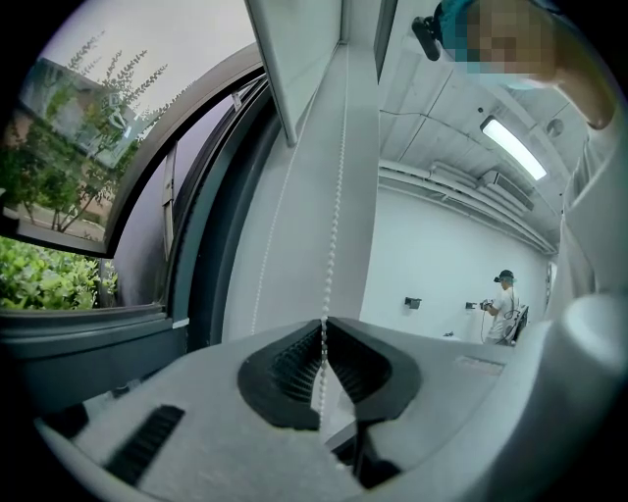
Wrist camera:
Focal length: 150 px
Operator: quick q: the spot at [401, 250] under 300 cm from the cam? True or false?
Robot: true
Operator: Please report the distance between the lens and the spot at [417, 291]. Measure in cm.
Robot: Approximately 163.8 cm.
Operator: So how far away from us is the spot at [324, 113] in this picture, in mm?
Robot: About 295 mm from the camera.
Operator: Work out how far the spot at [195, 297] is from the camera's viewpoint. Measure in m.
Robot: The depth is 0.200 m.
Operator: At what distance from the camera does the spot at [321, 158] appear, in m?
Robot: I'd say 0.272 m.
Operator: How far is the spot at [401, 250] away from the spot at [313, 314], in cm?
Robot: 186.1 cm
